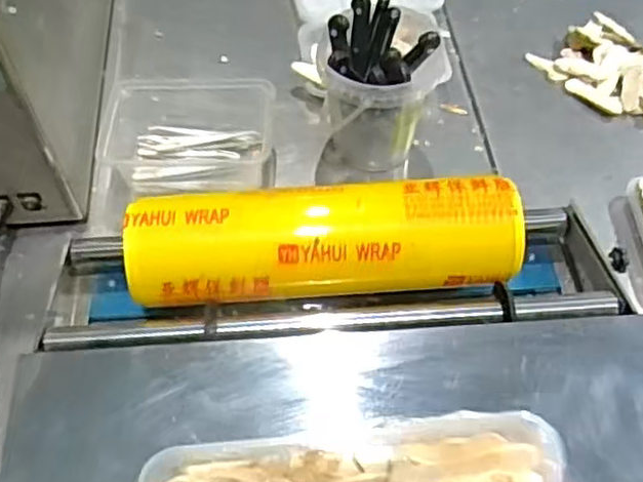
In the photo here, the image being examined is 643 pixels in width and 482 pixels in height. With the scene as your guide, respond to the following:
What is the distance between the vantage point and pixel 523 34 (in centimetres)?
85.2

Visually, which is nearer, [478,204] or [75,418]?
[75,418]

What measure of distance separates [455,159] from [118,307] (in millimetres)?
383

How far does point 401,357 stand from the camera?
19.60 inches

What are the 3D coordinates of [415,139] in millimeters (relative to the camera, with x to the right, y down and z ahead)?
(102, -109, 753)

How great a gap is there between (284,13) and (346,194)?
390 mm

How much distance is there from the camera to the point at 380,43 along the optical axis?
68.5 cm

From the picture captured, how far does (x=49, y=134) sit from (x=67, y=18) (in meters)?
0.148

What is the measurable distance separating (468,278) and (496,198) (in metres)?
0.067

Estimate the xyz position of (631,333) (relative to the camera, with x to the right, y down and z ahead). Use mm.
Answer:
(220, 66, 500)

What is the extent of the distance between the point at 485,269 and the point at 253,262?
0.600ft

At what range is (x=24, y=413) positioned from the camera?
0.471 metres

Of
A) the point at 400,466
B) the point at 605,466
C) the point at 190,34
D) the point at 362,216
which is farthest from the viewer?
the point at 190,34

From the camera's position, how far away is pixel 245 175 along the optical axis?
2.347ft

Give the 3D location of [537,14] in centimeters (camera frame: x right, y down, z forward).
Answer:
(26.6, -27.9, 86.8)

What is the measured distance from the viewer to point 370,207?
55.1 centimetres

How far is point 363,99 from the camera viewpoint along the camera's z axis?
63.2 cm

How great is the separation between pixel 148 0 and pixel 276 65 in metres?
0.232

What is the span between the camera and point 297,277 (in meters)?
0.546

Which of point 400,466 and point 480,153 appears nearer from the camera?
point 400,466

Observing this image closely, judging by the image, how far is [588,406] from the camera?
471 millimetres

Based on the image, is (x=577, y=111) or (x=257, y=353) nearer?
(x=257, y=353)

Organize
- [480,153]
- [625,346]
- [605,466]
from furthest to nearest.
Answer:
[480,153] > [625,346] > [605,466]
